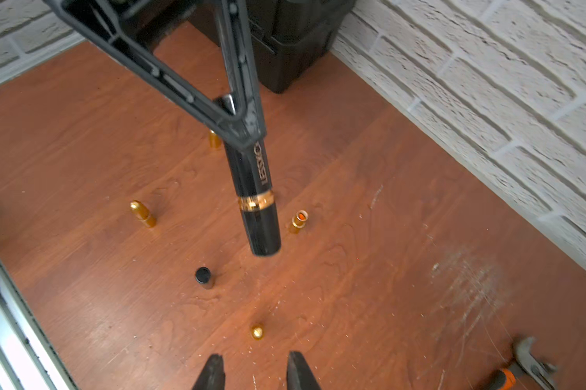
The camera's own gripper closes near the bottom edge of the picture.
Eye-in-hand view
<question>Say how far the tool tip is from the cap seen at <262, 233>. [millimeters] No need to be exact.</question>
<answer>70</answer>
